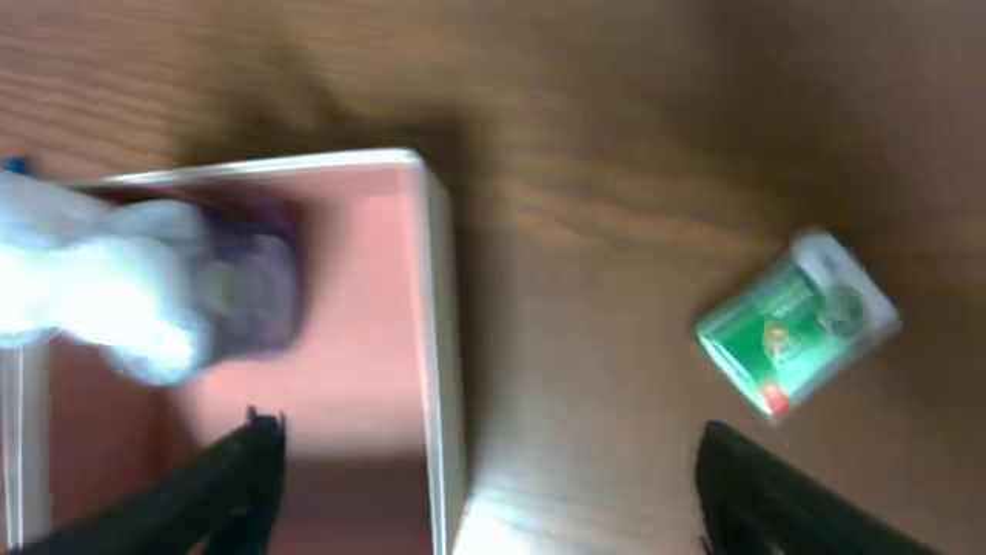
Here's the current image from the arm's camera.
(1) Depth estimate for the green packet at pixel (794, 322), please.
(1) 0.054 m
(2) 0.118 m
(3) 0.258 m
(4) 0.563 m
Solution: (3) 0.258 m
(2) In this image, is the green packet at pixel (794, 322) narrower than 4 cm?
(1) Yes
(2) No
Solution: (2) No
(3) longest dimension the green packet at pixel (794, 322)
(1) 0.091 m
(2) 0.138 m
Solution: (1) 0.091 m
